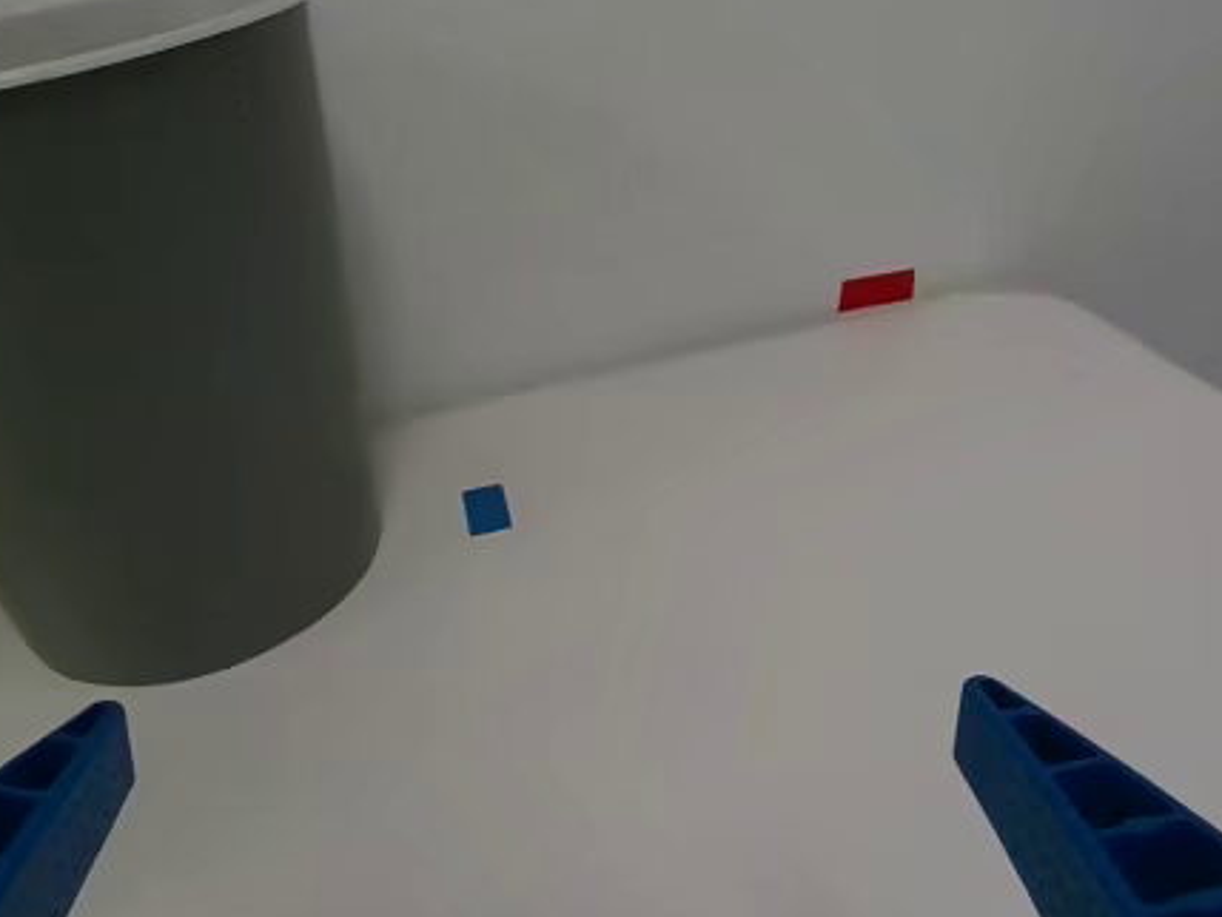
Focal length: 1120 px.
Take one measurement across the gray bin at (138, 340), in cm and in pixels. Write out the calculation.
True size ≈ 28.5 cm
Edge pixels: (60, 7), (156, 684)
Size in pixels = sqrt((156 - 60)^2 + (684 - 7)^2) = 684 px
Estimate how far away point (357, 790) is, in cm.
36.3
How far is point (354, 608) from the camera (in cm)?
45.1
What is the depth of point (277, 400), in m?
0.40
